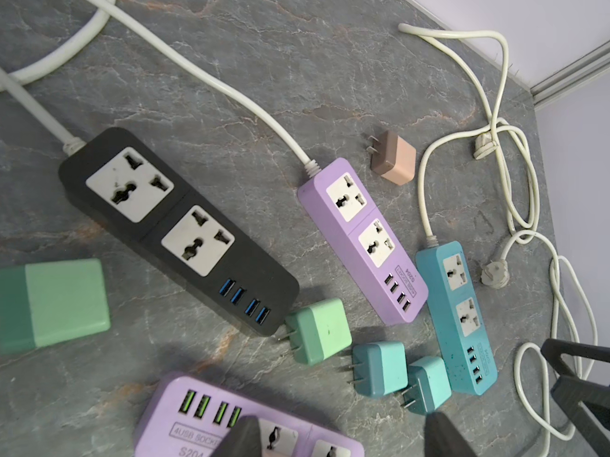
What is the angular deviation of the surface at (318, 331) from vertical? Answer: about 89°
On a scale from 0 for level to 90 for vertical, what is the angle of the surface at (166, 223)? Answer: about 1°
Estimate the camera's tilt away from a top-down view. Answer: about 32°
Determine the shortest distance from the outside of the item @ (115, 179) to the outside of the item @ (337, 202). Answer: about 2.4 inches
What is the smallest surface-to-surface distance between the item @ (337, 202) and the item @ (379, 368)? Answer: about 0.6 inches
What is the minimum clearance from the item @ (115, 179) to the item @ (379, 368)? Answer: about 3.2 inches
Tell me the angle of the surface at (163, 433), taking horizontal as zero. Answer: about 2°
